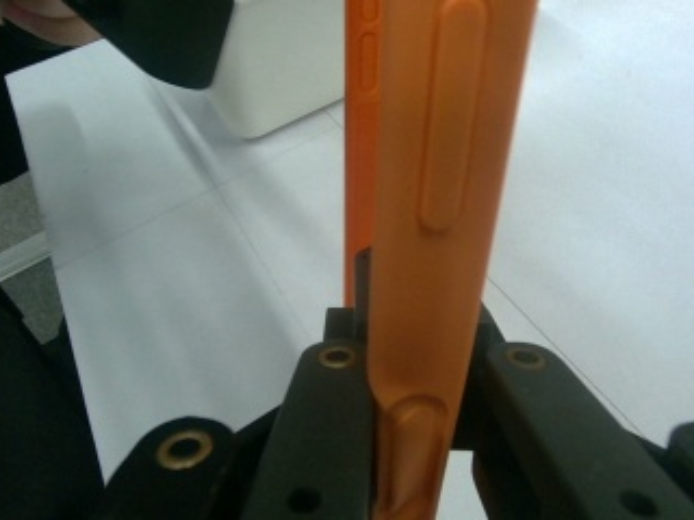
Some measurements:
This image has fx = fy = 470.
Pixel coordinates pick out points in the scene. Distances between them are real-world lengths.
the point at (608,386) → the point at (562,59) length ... 24 centimeters
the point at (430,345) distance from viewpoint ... 7 centimeters
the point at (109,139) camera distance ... 35 centimeters
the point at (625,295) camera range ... 22 centimeters
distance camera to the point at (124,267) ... 28 centimeters
